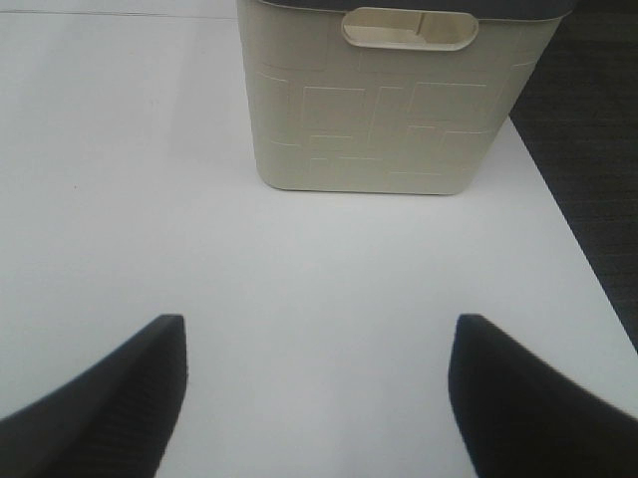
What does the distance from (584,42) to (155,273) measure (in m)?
2.177

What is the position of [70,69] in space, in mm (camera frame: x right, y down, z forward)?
(-255, -157, 517)

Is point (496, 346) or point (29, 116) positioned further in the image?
point (29, 116)

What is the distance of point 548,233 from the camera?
42.2cm

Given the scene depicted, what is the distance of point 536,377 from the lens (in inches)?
3.47

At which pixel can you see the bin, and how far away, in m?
(399, 110), 0.342 m

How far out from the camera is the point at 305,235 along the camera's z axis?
1.302 feet

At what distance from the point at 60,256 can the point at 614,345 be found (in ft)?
1.321

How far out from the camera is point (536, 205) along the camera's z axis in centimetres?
44.4

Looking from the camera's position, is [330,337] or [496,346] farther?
[330,337]

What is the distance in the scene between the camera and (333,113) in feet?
1.129

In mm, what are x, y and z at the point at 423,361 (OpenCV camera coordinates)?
(69, 94, 334)

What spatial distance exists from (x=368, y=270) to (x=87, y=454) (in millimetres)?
317

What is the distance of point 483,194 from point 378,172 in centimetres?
11.0

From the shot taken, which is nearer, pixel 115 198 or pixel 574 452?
pixel 574 452

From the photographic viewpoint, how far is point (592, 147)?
160.4 cm

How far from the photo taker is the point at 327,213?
0.414 metres

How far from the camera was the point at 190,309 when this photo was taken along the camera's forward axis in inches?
13.68
